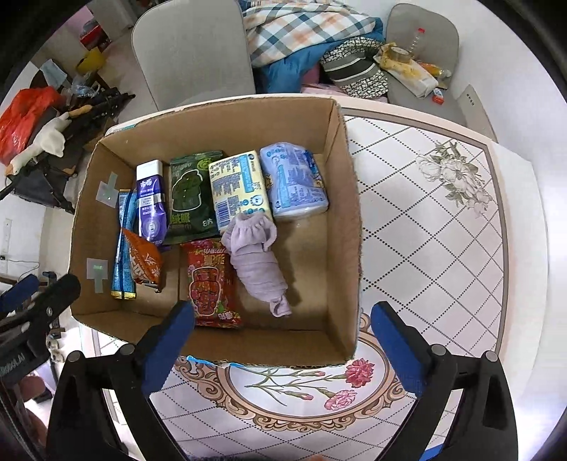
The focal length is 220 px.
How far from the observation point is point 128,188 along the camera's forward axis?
0.30 m

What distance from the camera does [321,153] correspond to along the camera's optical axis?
0.948 ft

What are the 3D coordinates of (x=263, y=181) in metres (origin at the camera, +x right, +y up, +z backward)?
(-0.021, 0.068, -0.247)

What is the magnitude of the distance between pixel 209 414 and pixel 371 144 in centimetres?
50.1

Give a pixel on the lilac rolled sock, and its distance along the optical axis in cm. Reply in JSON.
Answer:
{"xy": [257, 259], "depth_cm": 21.9}

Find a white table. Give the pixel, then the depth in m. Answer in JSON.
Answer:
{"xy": [443, 248], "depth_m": 0.270}

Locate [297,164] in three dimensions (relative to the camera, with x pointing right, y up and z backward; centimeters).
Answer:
(1.9, 9.1, -24.8)

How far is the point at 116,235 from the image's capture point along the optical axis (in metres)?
0.28

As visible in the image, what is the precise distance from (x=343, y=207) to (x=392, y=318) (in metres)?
0.14

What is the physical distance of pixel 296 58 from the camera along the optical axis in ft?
1.85

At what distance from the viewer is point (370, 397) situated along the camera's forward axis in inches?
9.64

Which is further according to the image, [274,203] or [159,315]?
[159,315]

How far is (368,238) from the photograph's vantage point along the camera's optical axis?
27.9cm

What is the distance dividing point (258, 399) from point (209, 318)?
0.486 ft

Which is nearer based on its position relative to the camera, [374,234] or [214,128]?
[214,128]

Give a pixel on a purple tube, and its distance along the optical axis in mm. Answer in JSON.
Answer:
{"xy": [151, 202], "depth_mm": 278}

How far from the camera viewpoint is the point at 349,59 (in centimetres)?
57.5

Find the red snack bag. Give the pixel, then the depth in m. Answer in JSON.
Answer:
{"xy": [211, 284], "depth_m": 0.247}

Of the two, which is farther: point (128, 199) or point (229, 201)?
point (128, 199)

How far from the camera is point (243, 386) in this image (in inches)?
10.22

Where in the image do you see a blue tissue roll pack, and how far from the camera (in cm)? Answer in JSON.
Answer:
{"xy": [294, 183], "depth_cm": 23.9}

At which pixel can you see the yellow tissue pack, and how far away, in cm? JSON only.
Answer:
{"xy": [239, 188], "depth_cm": 23.9}

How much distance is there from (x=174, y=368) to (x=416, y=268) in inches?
15.46
